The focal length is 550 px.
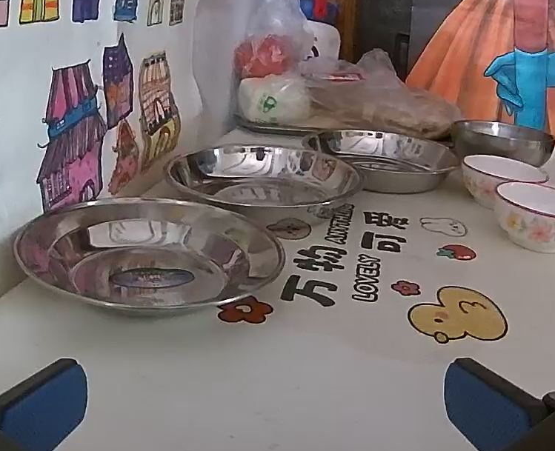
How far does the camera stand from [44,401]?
104mm

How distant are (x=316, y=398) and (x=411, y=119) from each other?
1.653 feet

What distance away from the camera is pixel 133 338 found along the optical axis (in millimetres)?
269

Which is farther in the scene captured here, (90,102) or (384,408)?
(90,102)

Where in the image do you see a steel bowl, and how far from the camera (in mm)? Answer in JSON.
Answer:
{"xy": [502, 141], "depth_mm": 551}

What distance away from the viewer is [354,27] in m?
0.846

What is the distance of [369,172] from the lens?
0.496m

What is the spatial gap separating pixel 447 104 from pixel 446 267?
0.397m

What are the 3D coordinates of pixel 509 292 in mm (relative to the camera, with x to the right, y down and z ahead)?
(153, 44, 342)

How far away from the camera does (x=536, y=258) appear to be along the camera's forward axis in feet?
1.293

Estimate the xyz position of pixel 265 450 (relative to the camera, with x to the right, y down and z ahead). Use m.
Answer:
(-0.004, 0.089, 0.205)

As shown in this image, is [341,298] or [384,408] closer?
[384,408]

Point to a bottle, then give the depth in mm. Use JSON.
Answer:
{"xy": [319, 9], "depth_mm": 742}

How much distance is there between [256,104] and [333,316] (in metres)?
0.424

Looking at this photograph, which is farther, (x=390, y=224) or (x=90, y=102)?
(x=390, y=224)

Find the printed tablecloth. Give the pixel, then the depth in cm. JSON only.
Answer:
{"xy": [334, 424], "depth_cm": 22.2}

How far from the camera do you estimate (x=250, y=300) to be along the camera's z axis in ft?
1.026

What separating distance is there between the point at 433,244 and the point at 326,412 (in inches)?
8.45

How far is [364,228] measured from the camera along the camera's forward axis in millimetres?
428

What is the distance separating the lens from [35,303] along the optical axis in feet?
0.927
